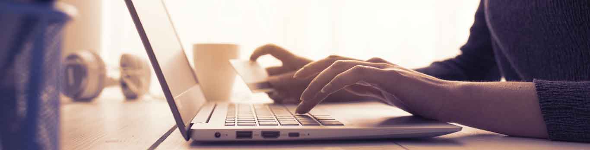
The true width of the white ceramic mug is 7 centimeters.
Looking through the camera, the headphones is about 104 centimeters away.
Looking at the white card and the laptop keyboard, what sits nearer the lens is the laptop keyboard.
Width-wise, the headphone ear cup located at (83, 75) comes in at 7 centimeters.
